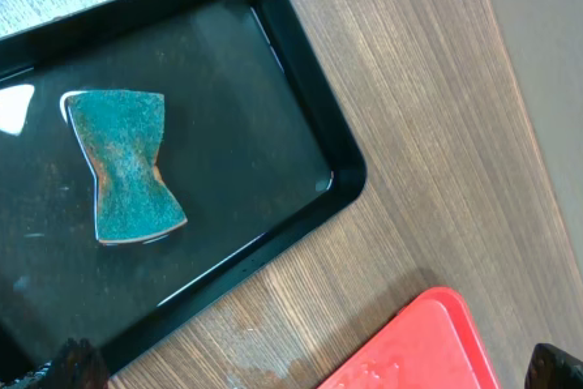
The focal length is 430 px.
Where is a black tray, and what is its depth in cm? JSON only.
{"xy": [198, 41], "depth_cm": 30.5}
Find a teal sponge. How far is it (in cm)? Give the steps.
Position in the image: (116, 116)
Edges: (112, 91), (140, 241)
Size in the image = √((140 - 112)² + (241 - 91)²) = 153 px
True size ≈ 9.2 cm
Depth = focal length · true size / size in the image = 430 · 9.2 / 153 = 25.9 cm
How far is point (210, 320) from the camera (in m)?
0.316
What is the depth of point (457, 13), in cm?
43.9
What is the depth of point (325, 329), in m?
0.366
